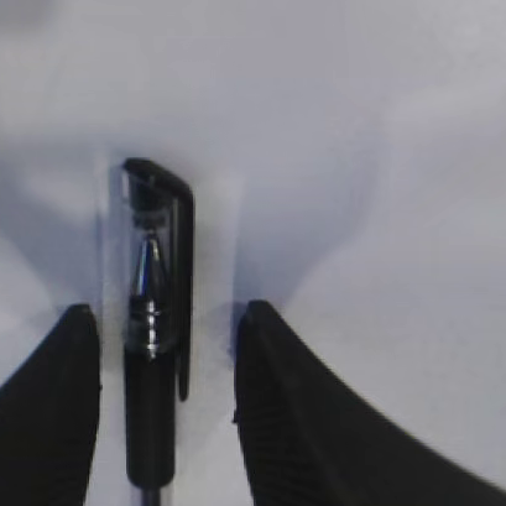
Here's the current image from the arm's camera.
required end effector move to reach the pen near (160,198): Left by 0.00m; up by 0.03m; back by 0.00m
